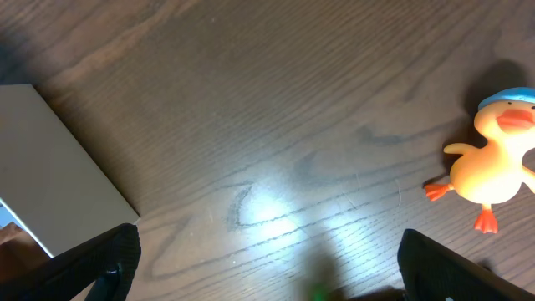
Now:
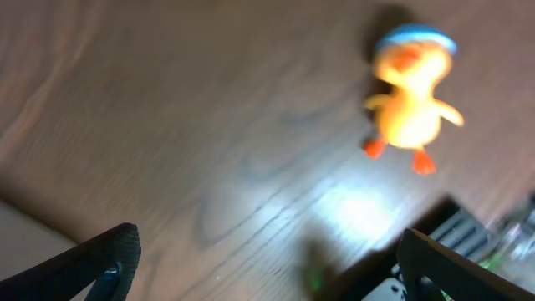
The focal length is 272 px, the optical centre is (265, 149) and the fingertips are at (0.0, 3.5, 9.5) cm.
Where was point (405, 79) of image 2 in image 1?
[505, 139]
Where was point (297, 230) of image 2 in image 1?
[327, 243]
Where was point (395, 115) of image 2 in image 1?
[475, 168]
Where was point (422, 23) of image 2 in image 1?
out of view
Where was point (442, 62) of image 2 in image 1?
out of view
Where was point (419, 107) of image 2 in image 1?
[506, 168]
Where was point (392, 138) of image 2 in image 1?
[461, 188]
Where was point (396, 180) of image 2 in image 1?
[444, 227]
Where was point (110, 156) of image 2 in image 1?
[183, 109]
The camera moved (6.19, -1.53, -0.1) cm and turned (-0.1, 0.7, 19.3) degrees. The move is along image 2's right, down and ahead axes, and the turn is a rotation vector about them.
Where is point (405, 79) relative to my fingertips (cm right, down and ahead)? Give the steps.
Same point in image 1: (505, 139)
Lens distortion: small
Without the rotation = (505, 139) rotated by (0.1, -0.7, -19.3) degrees = (483, 61)
Shift in x = 483 − 405 = 78 px
Pixels from centre = 483 − 265 = 218 px
Depth = (focal length × move right − pixels from centre × move ahead) / shift = (272 × 6.19 − 218 × (-0.1)) / 78 = (1683.68 − (-21.8)) / 78 = 1705.48 / 78 = 21.9 cm
Right of the camera ≈ 11.5 cm
Down from the camera ≈ -5.6 cm
Offset = (right, down, depth) − fingertips = (11.5, -5.6, 21.9) − (0.0, 3.5, 9.5) = (11.5, -9.1, 12.4) cm
Would the fingertips close on that exact spot? no
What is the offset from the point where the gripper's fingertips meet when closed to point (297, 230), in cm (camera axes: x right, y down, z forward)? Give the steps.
Same point in image 1: (327, 243)
Lens distortion: small
Without the rotation = (327, 243) rotated by (0.1, -0.7, -19.3) degrees = (351, 217)
Shift in x = 351 − 297 = 54 px
Pixels from centre = 351 − 265 = 86 px
Depth = (focal length × move right − pixels from centre × move ahead) / shift = (272 × 6.19 − 86 × (-0.1)) / 54 = (1683.68 − (-8.6)) / 54 = 1692.28 / 54 = 31.3 cm
Right of the camera = (x − centre x) × depth / focal length = (297 − 265) × 31.3 / 272 = 3.7 cm
Down from the camera = (y − centre y) × depth / focal length = (230 − 149) × 31.3 / 272 = 9.3 cm
Offset = (right, down, depth) − fingertips = (3.7, 9.3, 31.3) − (0.0, 3.5, 9.5) = (3.7, 5.8, 21.8) cm
Would the fingertips close on that exact spot? no
